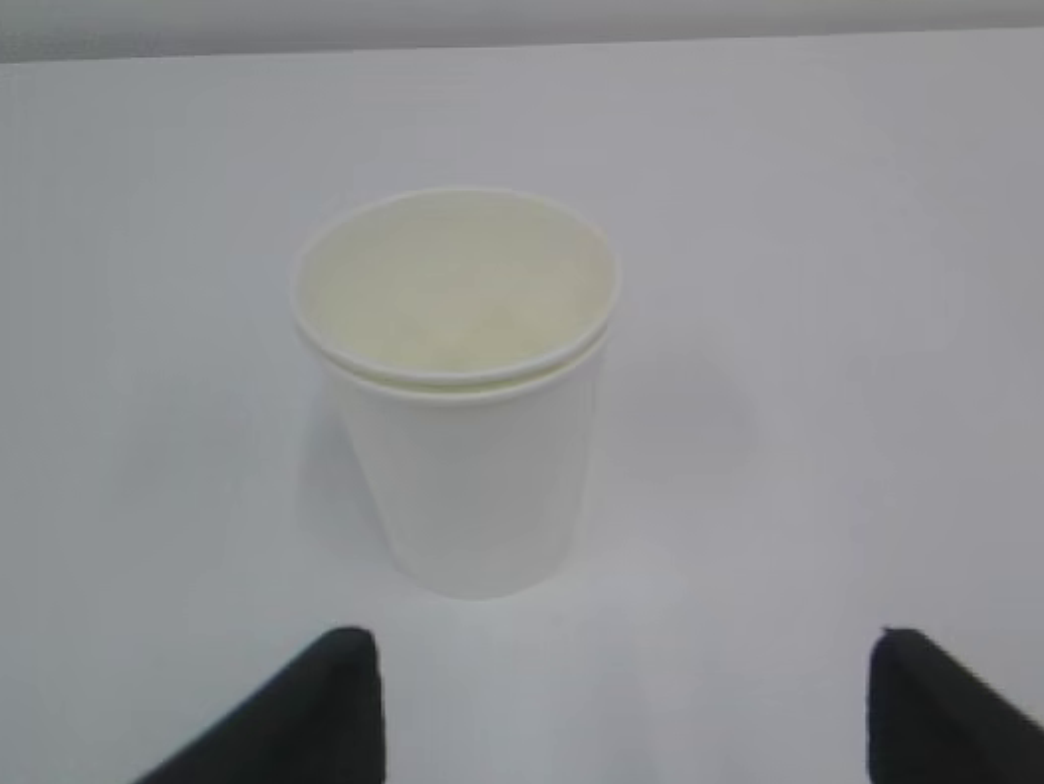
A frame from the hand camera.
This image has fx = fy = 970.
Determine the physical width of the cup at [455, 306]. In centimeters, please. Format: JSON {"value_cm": 6.6}
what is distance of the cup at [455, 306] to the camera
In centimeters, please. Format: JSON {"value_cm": 25.3}
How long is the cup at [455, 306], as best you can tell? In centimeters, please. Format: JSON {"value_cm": 10.6}
